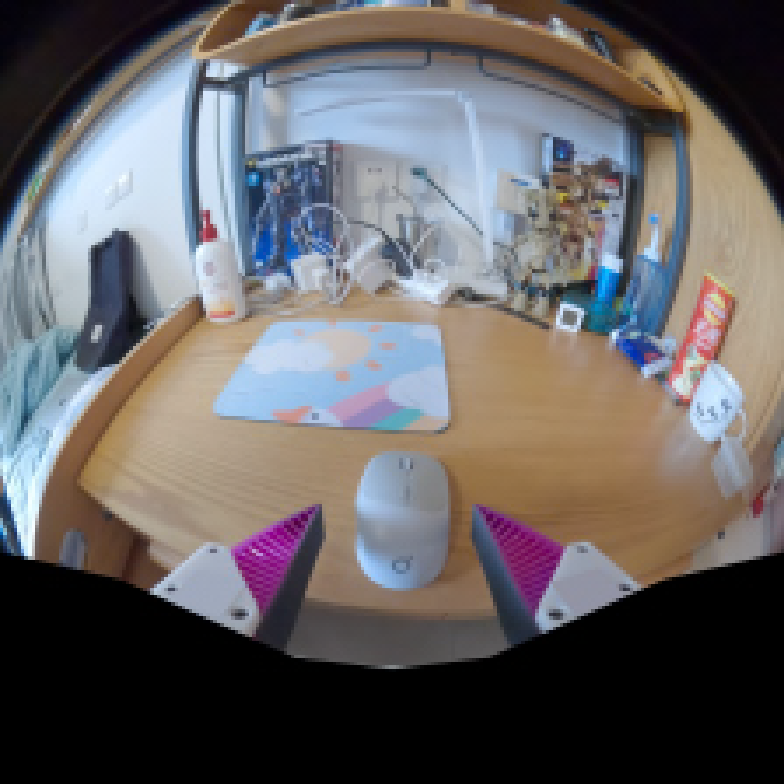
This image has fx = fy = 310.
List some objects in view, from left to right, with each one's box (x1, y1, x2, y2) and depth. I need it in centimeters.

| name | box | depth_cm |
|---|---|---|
| white pump bottle | [196, 210, 248, 326] | 41.2 |
| light blue mouse pad | [214, 322, 452, 434] | 35.1 |
| white cable | [301, 203, 354, 304] | 51.3 |
| white computer mouse | [357, 452, 452, 592] | 18.3 |
| white power strip | [396, 270, 458, 304] | 48.1 |
| small white square device | [556, 301, 584, 332] | 44.8 |
| blue bottle | [595, 252, 623, 304] | 45.8 |

